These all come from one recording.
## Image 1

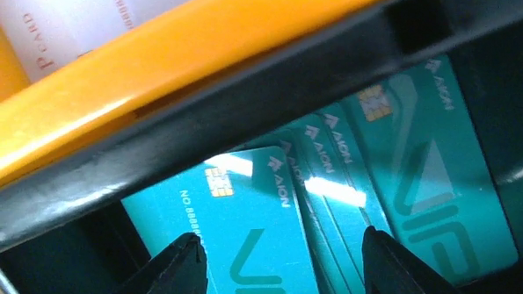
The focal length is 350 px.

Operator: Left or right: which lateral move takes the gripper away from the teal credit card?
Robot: left
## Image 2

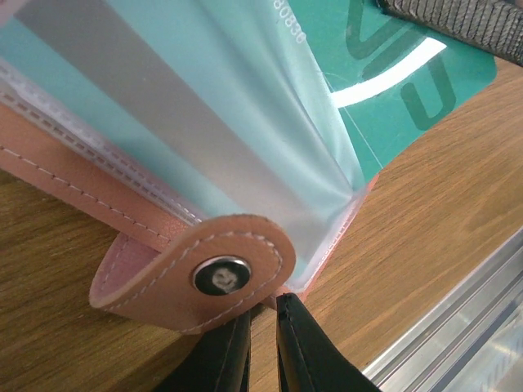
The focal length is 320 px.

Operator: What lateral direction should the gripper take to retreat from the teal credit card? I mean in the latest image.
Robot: left
